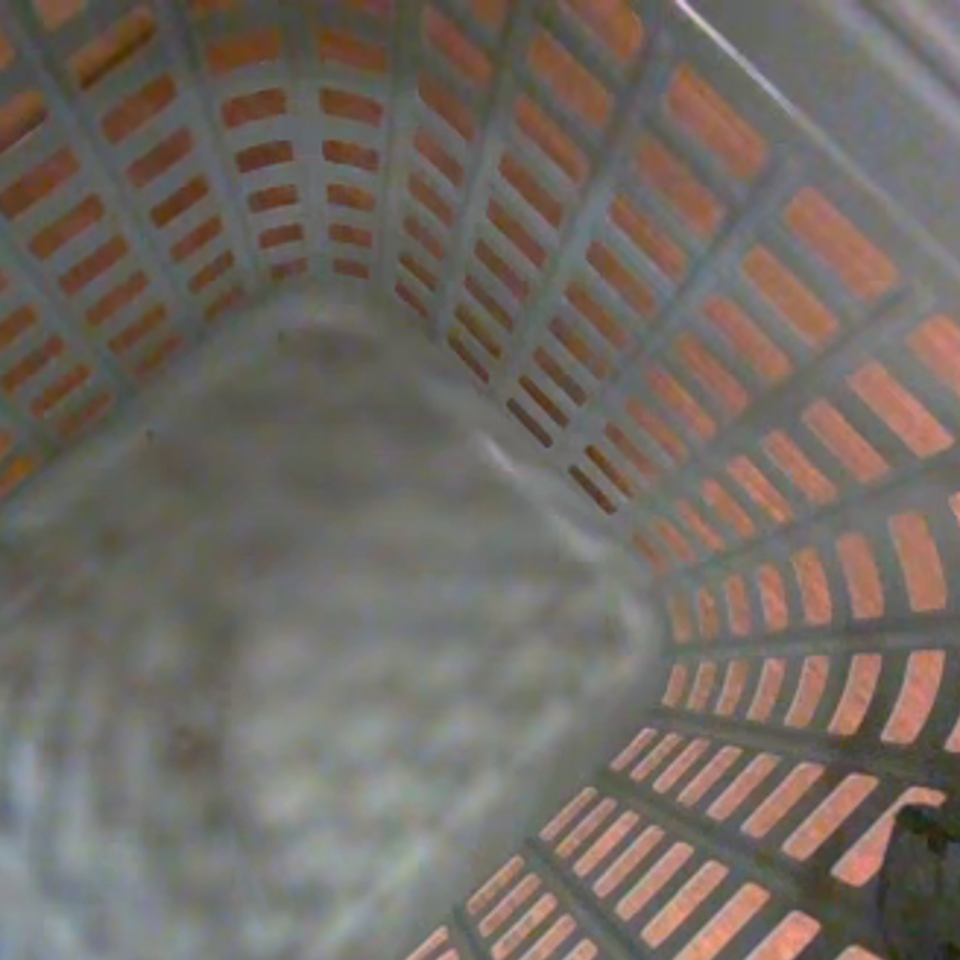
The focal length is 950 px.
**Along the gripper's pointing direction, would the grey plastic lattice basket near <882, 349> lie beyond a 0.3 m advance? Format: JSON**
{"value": false}

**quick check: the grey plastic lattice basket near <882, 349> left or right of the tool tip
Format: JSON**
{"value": "right"}

